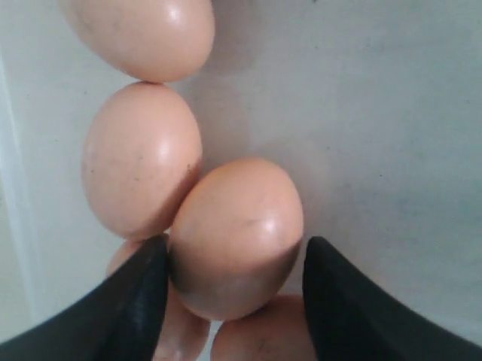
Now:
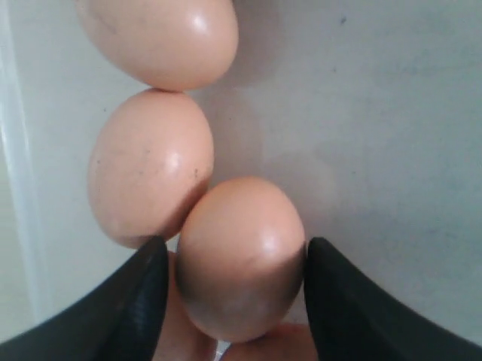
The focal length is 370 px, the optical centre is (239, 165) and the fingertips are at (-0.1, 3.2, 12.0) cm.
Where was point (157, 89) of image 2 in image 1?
[141, 81]
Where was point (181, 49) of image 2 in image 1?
[160, 41]
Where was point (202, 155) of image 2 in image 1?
[191, 147]
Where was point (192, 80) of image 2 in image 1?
[172, 73]
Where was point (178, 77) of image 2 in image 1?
[159, 71]
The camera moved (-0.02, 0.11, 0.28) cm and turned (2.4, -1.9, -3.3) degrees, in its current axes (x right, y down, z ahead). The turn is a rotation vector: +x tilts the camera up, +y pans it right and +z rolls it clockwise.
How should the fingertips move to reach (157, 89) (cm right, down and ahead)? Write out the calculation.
In image 1: (141, 81)
Lens distortion: small
Corrected for the turn = (141, 81) rotated by (-2.4, 1.9, 3.3) degrees = (159, 93)
Disparity in y = 93 − 89 = 4 px, too small to triangulate
Depth ≈ 12.2 cm
Right of the camera = (x − centre x) × depth ÷ focal length = (157 − 239) × 12.2 ÷ 370 = -2.7 cm
Down from the camera = (y − centre y) × depth ÷ focal length = (89 − 165) × 12.2 ÷ 370 = -2.5 cm
Offset = (right, down, depth) − fingertips = (-2.7, -2.5, 12.2) − (-0.1, 3.2, 12.0) = (-2.6, -5.7, 0.2) cm
Is that point where the fingertips would close? no
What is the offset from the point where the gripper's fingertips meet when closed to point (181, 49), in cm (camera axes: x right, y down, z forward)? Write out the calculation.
In image 1: (160, 41)
Lens distortion: small
Corrected for the turn = (160, 41) rotated by (-2.4, 1.9, 3.3) degrees = (180, 55)
Disparity in y = 55 − 49 = 6 px, too small to triangulate
Depth ≈ 10.1 cm
Right of the camera = (x − centre x) × depth ÷ focal length = (181 − 239) × 10.1 ÷ 370 = -1.6 cm
Down from the camera = (y − centre y) × depth ÷ focal length = (49 − 165) × 10.1 ÷ 370 = -3.2 cm
Offset = (right, down, depth) − fingertips = (-1.6, -3.2, 10.1) − (-0.1, 3.2, 12.0) = (-1.5, -6.4, -1.9) cm
Is that point where the fingertips would close? no
